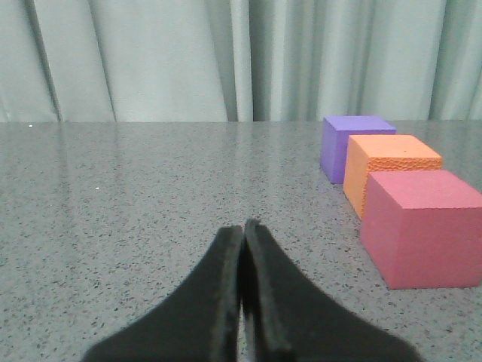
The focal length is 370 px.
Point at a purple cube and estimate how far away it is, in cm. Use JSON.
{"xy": [339, 127], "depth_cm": 38.5}
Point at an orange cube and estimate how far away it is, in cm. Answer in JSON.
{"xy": [372, 152], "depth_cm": 31.0}
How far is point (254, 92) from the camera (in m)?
0.65
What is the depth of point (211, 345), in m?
0.06
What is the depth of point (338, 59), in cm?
61.4
